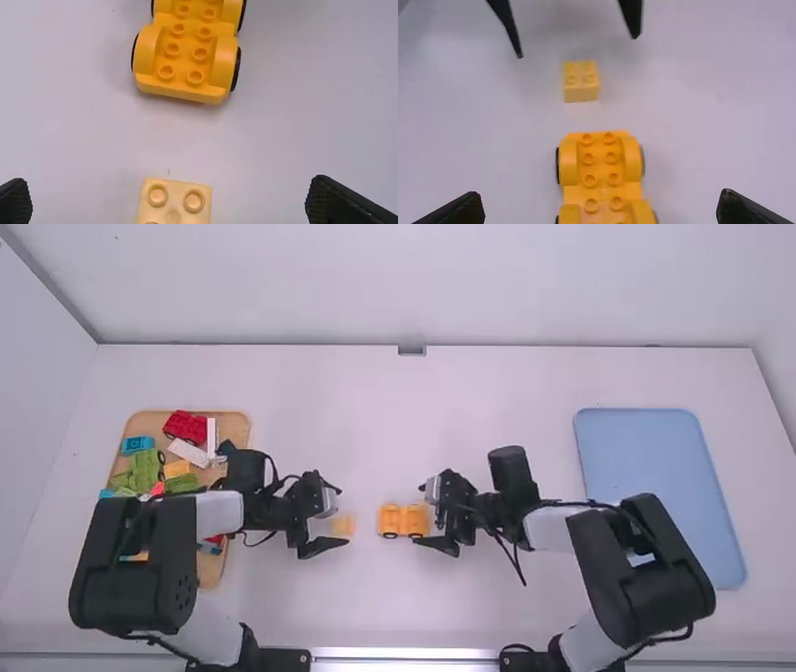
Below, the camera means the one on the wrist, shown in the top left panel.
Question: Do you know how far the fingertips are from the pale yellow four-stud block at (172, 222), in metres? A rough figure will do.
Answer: 0.04 m

